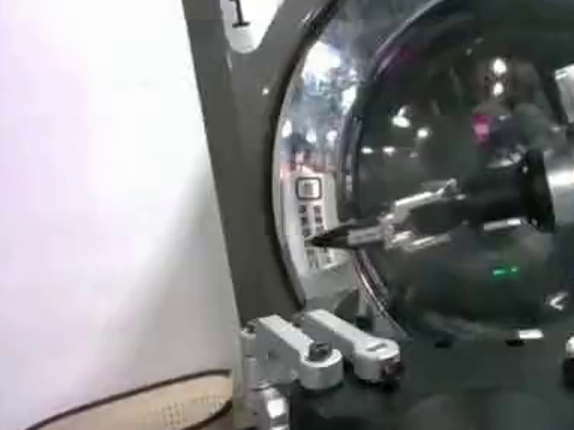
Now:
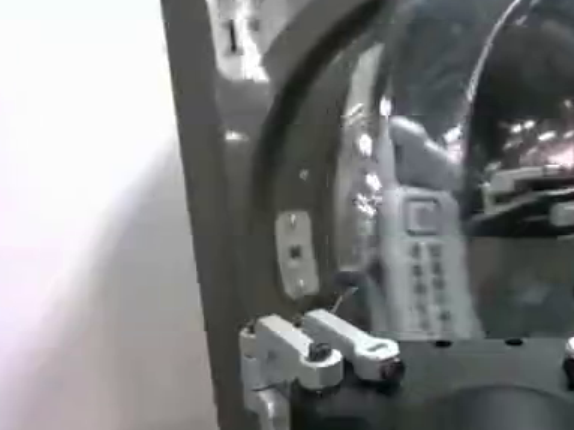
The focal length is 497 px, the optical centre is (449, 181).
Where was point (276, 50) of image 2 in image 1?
[280, 19]
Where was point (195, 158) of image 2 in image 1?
[211, 125]
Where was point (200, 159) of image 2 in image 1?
[215, 127]
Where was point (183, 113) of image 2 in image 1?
[200, 83]
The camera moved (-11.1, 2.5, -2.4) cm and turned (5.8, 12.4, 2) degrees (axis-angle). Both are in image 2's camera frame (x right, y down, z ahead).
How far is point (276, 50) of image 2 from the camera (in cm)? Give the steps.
In image 1: (280, 19)
Lens distortion: small
With the camera's turn undone = (280, 19) rotated by (-5.8, -12.4, -2) degrees = (150, 68)
Disparity in x = 150 − 276 = -126 px
Pixels from centre = 150 − 449 = -299 px
Depth = (focal length × move right − pixels from centre × move ahead) ÷ disparity = (497 × (-11.1) − (-299) × (-2.4)) ÷ (-126) = (-5516.7 − 717.6) ÷ (-126) = -6234.3 ÷ (-126) = 49.5 cm
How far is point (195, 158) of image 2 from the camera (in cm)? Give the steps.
In image 1: (211, 125)
Lens distortion: small
With the camera's turn undone = (211, 125) rotated by (-5.8, -12.4, -2) degrees = (62, 183)
Disparity in x = 62 − 195 = -133 px
Pixels from centre = 62 − 449 = -387 px
Depth = (focal length × move right − pixels from centre × move ahead) ÷ disparity = (497 × (-11.1) − (-387) × (-2.4)) ÷ (-133) = (-5516.7 − 928.8) ÷ (-133) = -6445.5 ÷ (-133) = 48.5 cm
